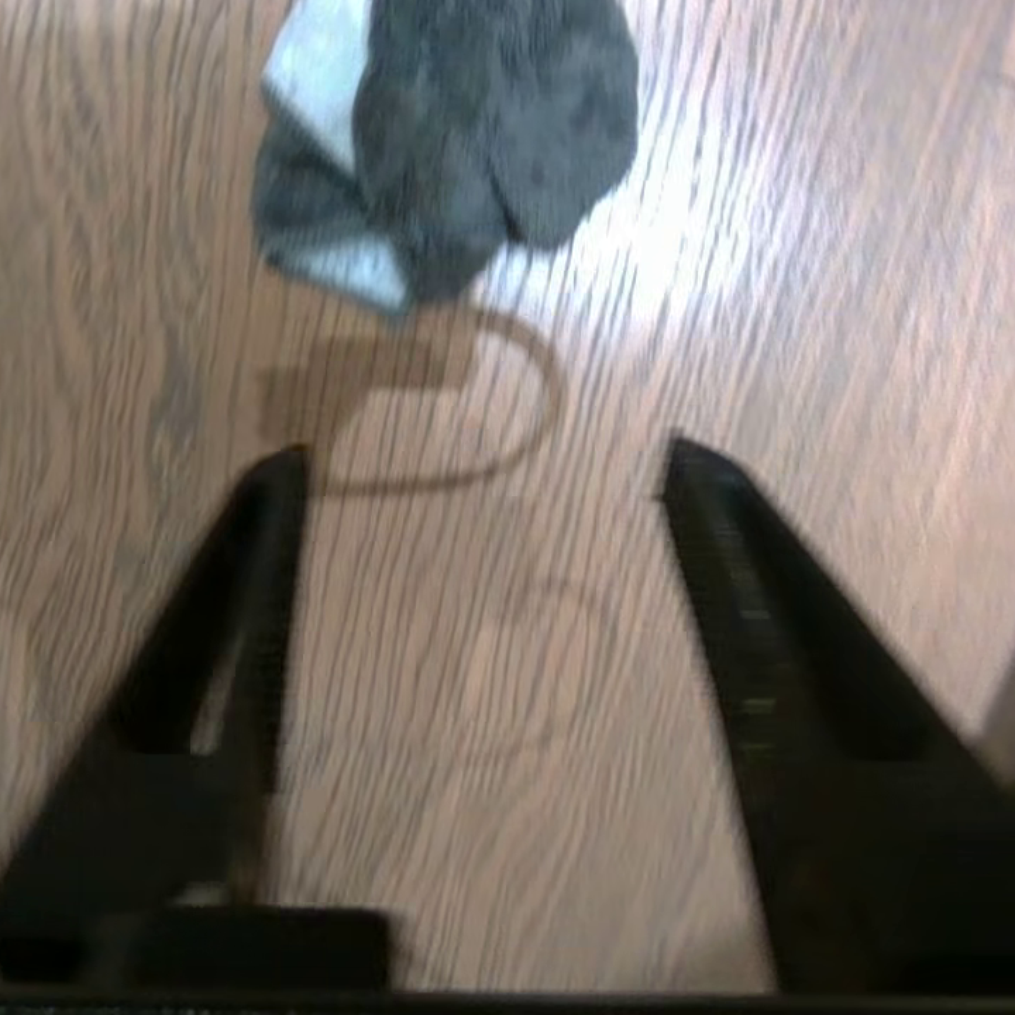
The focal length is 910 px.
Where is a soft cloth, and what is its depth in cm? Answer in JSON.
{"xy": [450, 136], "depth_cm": 26.4}
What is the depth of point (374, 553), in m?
0.381
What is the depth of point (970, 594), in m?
0.395
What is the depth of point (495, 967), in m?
0.465
